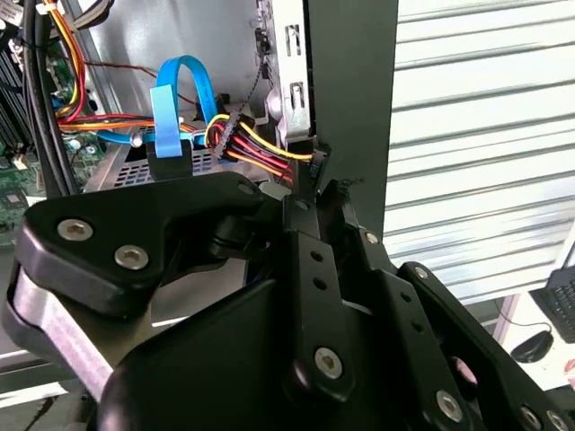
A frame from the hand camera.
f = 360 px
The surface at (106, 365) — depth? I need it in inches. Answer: 2.4 inches
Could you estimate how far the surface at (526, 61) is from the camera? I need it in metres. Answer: 0.343 metres
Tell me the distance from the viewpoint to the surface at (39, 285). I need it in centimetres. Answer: 6.8 centimetres
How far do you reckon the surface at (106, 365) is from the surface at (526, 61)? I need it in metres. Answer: 0.425 metres
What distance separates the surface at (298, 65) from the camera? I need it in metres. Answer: 0.146 metres
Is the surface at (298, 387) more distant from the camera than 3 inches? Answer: no
